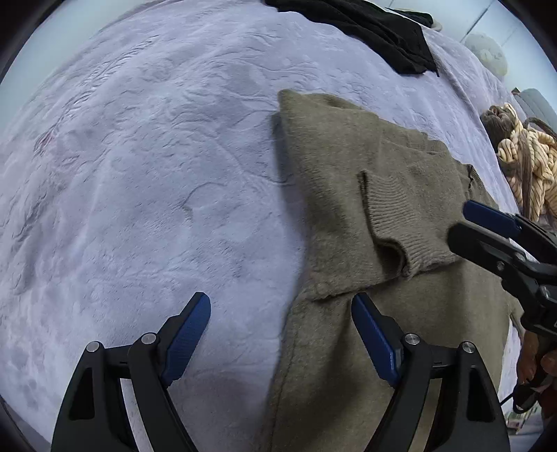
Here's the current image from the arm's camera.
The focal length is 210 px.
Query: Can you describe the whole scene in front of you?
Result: A greyish-olive knit garment lies loosely folded on a pale lavender patterned cloth, with black gripper fingers reaching in from the bottom and right. A piece of black fabric lies at the top, and some cream rope-like material is at the right edge.
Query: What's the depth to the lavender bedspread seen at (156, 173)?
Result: 128 millimeters
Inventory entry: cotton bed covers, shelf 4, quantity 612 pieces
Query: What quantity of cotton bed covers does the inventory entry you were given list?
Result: 612 pieces
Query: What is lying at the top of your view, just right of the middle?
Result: It is a piece of black fabric.
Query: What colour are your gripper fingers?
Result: Black
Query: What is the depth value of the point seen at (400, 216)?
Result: 141 millimeters
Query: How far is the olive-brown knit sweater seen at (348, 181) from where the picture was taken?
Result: 134 millimeters
